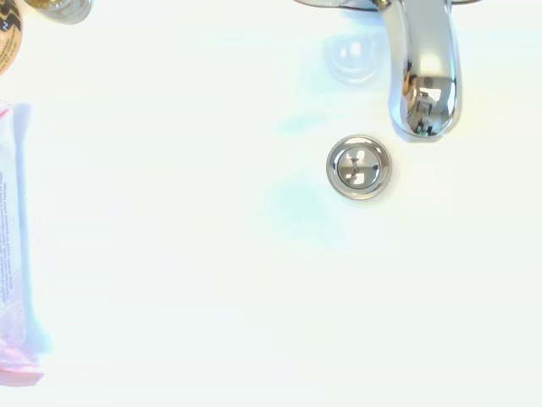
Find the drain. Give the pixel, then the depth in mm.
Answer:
[359,166], 484 mm

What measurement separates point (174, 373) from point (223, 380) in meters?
0.05

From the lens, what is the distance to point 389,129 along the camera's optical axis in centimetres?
49.5

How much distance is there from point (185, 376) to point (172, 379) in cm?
1.2

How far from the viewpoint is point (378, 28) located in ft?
1.65

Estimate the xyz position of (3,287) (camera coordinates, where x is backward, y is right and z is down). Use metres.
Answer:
(-0.482, -0.258, 0.077)

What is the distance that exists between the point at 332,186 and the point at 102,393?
0.29m

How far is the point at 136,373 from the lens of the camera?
484mm

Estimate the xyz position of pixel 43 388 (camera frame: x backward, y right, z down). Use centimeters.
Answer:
(-48.8, -22.4, 17.4)

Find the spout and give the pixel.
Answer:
(424, 80)

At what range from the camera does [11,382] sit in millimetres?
484

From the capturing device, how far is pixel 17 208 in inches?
19.52

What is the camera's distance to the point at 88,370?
487mm

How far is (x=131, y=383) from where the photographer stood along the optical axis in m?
0.48

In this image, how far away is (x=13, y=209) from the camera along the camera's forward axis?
1.621 feet

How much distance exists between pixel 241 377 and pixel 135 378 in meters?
0.10
